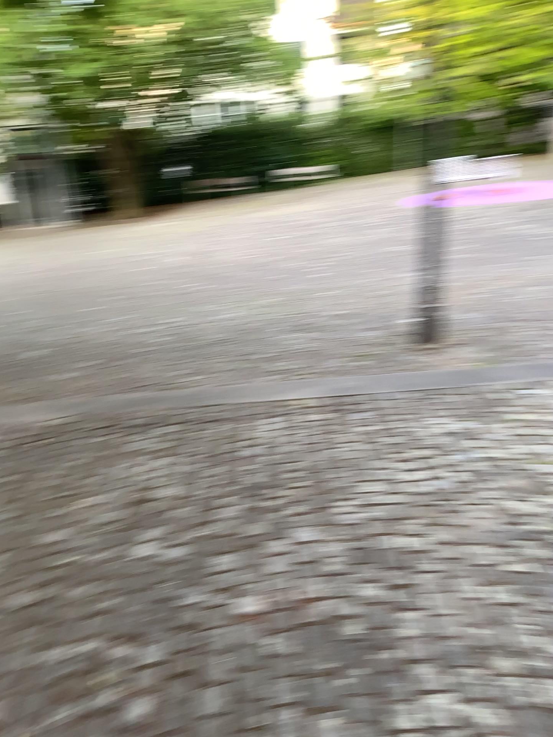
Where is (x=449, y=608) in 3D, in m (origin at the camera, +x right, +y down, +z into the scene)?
(0.57, 0.80, 2.04)

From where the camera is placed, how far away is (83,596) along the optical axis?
223cm

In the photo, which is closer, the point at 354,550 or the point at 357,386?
the point at 354,550

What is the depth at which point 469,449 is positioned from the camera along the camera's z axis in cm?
307

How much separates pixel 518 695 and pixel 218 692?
0.84 metres

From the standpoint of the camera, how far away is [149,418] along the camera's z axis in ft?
12.6

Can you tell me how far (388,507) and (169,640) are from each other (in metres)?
1.10

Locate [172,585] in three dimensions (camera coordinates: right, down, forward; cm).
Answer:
(-38, 80, 226)

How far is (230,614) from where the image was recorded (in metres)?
2.09

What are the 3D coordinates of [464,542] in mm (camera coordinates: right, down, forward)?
(722, 669, 2365)

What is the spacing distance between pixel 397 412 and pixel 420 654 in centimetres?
189

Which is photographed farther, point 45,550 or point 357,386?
point 357,386

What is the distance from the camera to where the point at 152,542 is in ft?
8.33

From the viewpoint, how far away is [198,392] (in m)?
4.28

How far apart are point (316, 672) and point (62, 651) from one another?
82cm

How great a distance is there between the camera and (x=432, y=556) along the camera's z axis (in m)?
2.30

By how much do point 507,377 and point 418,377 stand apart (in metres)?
0.57

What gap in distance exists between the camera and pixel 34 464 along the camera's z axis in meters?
3.31

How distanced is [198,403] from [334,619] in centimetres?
221

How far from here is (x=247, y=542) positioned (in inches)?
98.6
